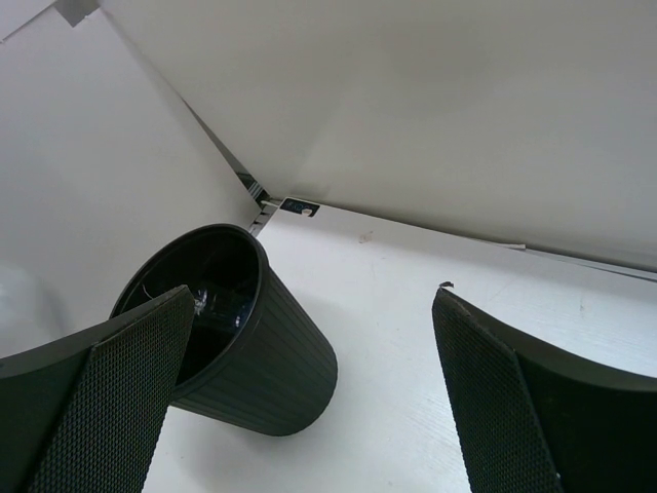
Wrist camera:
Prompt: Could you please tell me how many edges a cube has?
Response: A cube has 12 edges.

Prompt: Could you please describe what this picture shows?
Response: A dark, ribbed bin with some items inside stands on a white surface with pale walls around it, and two dark textured gripper fingers reach in from the bottom of the view.

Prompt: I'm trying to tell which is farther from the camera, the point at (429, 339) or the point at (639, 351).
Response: That's the point at (429, 339).

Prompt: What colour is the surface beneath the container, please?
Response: White

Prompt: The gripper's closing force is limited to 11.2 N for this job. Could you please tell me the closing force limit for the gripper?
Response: The gripper's closing force is limited to 11.2 N.

